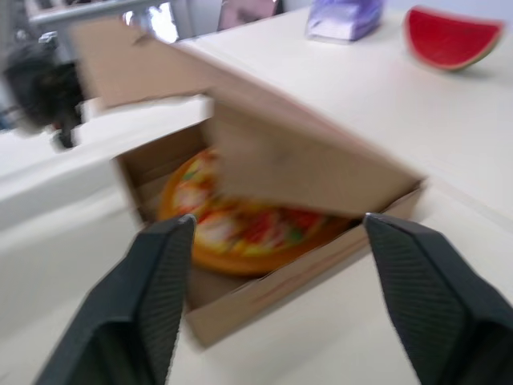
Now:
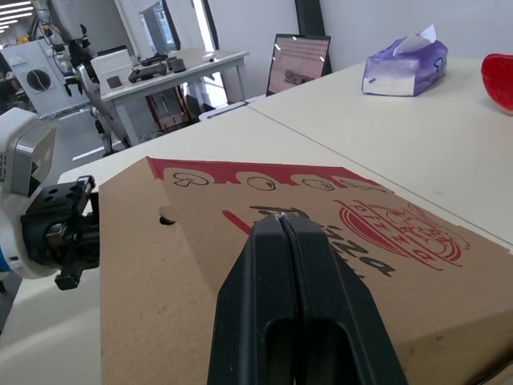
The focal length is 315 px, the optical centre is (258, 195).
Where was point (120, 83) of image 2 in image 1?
[51, 5]
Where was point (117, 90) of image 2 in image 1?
[48, 12]
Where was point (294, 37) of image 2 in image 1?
out of view
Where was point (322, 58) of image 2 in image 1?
[274, 0]
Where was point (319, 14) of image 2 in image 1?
out of view
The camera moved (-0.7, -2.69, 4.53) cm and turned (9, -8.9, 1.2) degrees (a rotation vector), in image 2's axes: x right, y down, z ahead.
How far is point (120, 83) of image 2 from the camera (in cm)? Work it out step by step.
Match in image 1: (51, 5)
Lens distortion: small
Without the rotation = (51, 5) rotated by (-9, 8.9, -1.2) degrees = (124, 82)
Parallax in x = 124 − 120 = 4 px, too small to triangulate
Estimated depth ≈ 122.7 cm
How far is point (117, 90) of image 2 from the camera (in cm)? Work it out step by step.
Match in image 1: (48, 12)
Lens distortion: small
Without the rotation = (48, 12) rotated by (-9, 8.9, -1.2) degrees = (121, 88)
Parallax in x = 121 − 117 = 4 px, too small to triangulate
Estimated depth ≈ 114.2 cm
